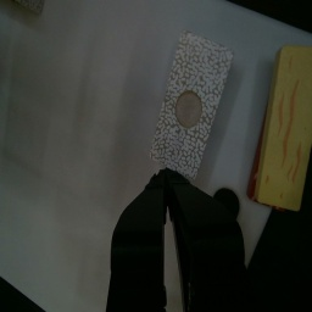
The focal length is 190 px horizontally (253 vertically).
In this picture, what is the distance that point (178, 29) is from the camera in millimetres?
158

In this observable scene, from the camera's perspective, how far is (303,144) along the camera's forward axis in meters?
0.124

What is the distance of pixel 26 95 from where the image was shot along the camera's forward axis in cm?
20.1

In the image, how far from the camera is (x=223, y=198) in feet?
0.518

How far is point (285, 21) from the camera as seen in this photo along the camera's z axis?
0.140 metres

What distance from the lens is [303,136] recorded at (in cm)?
12.3

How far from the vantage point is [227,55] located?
13.1 centimetres

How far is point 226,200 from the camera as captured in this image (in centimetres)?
15.7
